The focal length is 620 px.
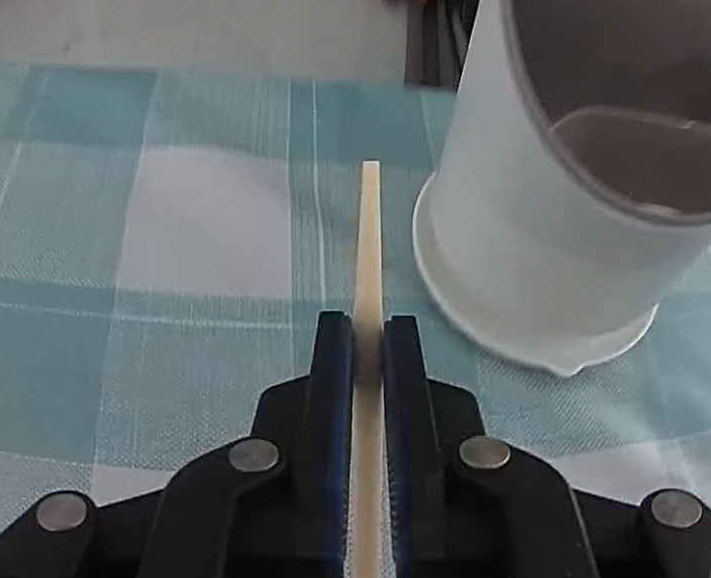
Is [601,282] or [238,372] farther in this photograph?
[238,372]

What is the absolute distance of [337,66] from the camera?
3.104ft

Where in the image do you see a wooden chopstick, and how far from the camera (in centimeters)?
(368, 242), 13.2 centimeters

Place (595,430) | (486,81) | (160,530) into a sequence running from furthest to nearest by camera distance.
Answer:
(595,430) > (486,81) > (160,530)

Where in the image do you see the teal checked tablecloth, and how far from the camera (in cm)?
(124, 303), 22.9 cm

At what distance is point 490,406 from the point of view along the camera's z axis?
0.232 m

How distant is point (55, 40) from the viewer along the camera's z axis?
882 mm

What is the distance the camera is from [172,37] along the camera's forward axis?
3.039ft

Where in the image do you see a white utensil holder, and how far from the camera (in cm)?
(575,140), 16.3 cm

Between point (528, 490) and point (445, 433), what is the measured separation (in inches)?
0.66

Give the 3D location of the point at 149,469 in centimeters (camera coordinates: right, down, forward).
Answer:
(-7.0, 6.4, 19.9)

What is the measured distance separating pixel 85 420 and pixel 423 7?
102.2cm

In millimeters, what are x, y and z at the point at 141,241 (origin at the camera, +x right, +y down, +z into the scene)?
(-88, -18, 245)

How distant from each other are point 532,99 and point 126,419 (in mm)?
169

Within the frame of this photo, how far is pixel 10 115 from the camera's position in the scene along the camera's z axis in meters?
0.263

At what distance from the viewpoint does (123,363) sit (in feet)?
0.713

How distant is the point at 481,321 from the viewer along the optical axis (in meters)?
0.229

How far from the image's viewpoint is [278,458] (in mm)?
83

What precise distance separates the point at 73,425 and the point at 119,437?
0.69 inches

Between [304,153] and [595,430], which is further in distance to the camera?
[304,153]
